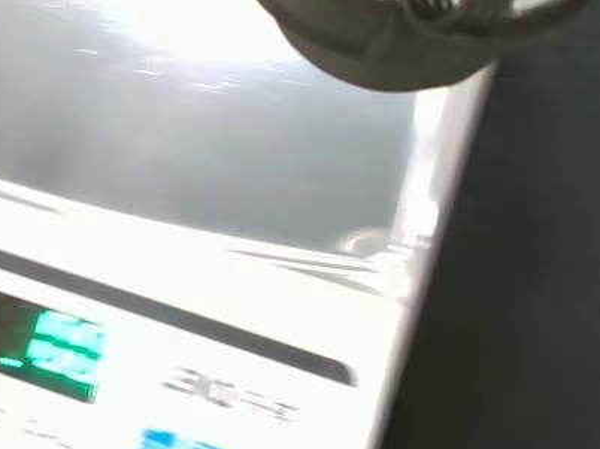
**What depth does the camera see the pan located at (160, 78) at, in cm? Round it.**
~30 centimeters

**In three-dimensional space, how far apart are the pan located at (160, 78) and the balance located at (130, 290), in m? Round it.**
~0.07 meters

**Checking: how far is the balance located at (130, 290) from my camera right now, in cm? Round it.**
~28 centimeters

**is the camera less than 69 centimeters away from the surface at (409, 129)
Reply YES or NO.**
YES

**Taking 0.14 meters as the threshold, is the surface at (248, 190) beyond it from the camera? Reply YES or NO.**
YES

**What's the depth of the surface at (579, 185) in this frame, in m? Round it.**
~0.34 meters

